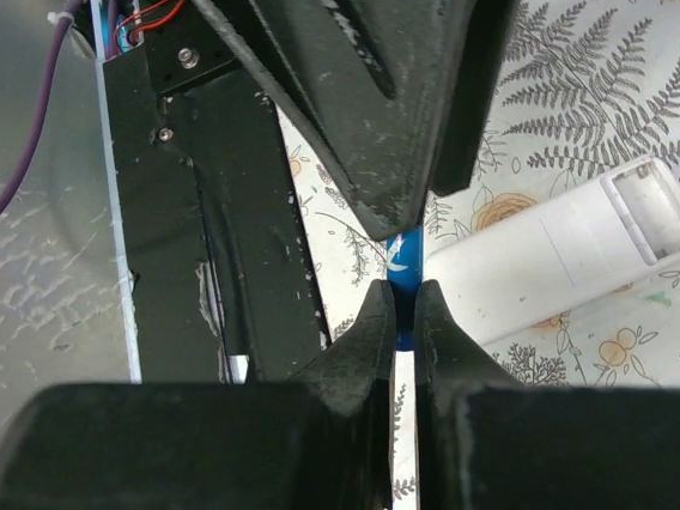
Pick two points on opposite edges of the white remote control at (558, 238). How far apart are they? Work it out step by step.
Physical size ≈ 5.3 cm
Opposite edges: (542, 202), (587, 301)
Size in pixels = √((587 - 542)² + (301 - 202)²) = 109 px
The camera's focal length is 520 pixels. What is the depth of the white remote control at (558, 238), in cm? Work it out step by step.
Depth = focal length · physical size / size in pixels = 520 · 5.3 / 109 = 25.3 cm
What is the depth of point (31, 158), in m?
0.377
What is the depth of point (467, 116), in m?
0.155
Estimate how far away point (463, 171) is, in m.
0.167
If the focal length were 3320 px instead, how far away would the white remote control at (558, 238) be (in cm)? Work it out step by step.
Depth = focal length · physical size / size in pixels = 3320 · 5.3 / 109 = 161.4 cm
